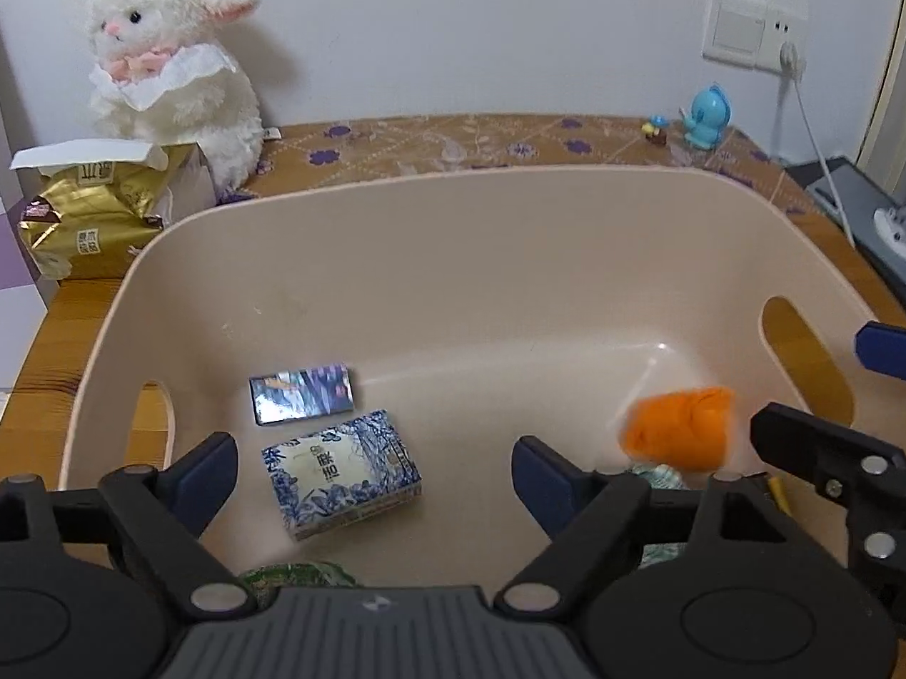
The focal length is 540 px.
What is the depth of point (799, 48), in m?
0.463
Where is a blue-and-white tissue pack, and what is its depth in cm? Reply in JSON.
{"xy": [338, 475], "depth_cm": 23.2}
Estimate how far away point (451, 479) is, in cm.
25.1
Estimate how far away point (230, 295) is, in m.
0.244
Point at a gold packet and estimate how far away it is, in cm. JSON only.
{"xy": [96, 211], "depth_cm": 35.3}
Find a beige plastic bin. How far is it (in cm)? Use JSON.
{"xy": [492, 308], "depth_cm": 27.6}
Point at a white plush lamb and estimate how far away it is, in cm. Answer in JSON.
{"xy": [167, 85], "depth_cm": 36.5}
